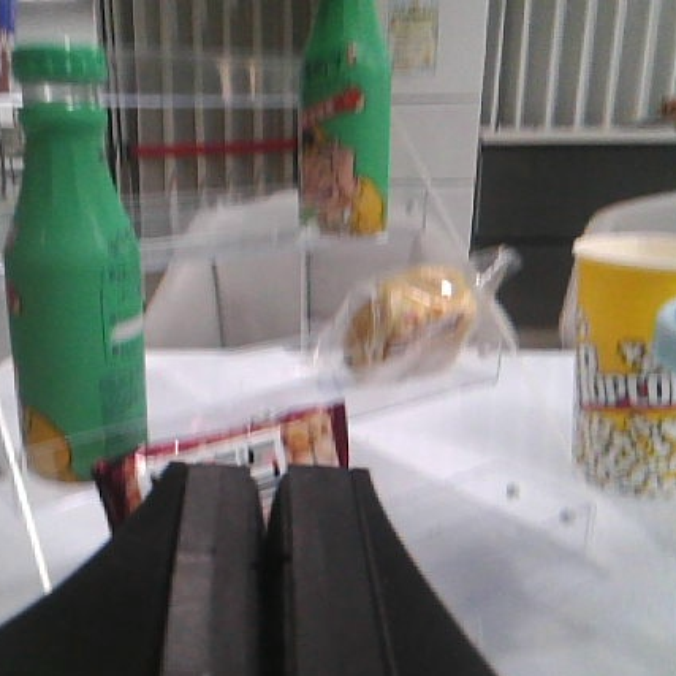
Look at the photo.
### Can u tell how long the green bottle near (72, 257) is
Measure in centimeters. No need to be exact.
20 centimetres

